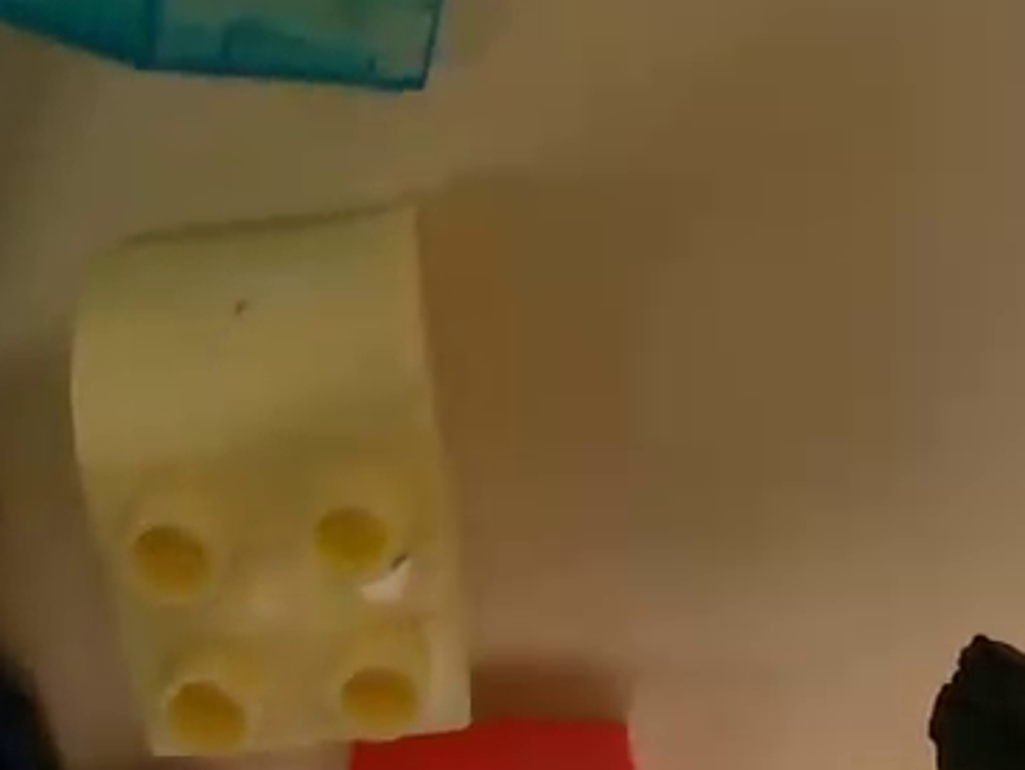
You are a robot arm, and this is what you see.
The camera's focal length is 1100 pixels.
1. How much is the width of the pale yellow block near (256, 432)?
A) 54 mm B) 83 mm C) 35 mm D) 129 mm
C
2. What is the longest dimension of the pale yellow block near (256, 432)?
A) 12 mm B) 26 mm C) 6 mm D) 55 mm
D
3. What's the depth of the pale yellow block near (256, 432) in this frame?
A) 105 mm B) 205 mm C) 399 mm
A
